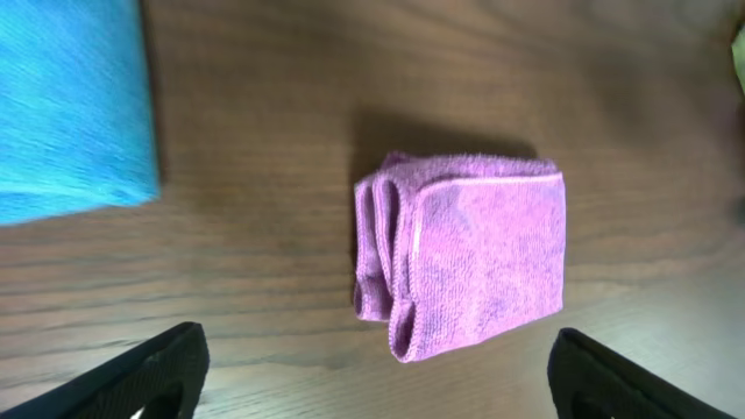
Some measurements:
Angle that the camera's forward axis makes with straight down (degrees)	22°
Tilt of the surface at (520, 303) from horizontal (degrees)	4°
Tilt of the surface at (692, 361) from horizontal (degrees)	0°
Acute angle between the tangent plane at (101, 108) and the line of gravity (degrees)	83°
